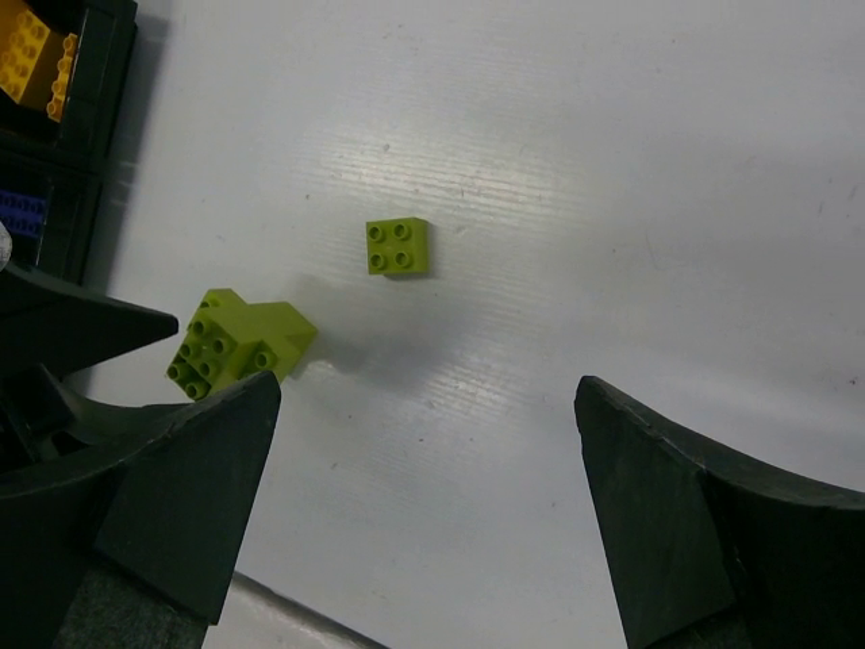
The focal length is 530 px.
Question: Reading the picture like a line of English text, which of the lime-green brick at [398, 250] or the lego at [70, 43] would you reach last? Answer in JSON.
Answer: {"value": "the lime-green brick"}

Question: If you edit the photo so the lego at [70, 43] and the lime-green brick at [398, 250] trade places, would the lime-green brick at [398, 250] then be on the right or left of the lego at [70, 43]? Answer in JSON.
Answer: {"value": "left"}

